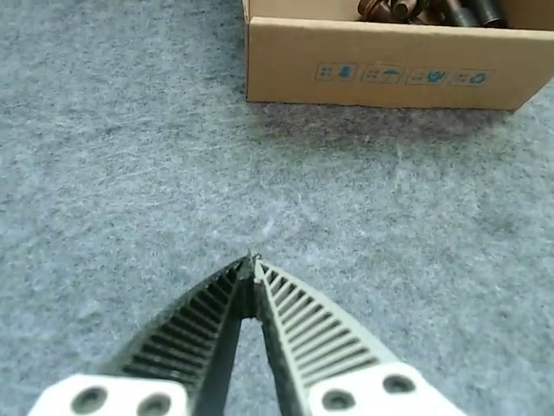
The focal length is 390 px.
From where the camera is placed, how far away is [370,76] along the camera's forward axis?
18.9 centimetres

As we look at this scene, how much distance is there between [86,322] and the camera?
15.8 centimetres

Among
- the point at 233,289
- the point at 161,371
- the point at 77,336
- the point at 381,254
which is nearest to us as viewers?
the point at 161,371

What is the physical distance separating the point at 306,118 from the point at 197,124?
0.185 feet

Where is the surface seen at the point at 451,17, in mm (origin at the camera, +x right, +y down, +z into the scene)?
(99, -108, 222)

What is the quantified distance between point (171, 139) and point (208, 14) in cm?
8.8

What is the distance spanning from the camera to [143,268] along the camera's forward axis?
0.550 feet

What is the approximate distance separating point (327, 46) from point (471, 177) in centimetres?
9.7

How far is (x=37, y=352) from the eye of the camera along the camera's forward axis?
152mm

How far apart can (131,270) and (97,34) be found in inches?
5.43

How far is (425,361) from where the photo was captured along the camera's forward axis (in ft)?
0.53

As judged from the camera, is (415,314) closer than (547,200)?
Yes

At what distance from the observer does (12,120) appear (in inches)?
7.57

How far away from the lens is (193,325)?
9.5cm

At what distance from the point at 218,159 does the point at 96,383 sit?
131mm

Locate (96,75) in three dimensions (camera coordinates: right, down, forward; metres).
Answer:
(-0.095, -0.069, 0.206)

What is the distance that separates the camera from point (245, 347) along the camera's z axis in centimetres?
15.8

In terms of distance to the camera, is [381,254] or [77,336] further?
[381,254]

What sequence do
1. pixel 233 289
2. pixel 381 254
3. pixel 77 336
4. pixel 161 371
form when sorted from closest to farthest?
pixel 161 371, pixel 233 289, pixel 77 336, pixel 381 254

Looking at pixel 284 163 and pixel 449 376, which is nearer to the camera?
pixel 449 376

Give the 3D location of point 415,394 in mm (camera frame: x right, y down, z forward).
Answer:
(26, 35, 73)

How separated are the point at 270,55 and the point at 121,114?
8.1 cm

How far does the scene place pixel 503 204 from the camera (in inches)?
7.56
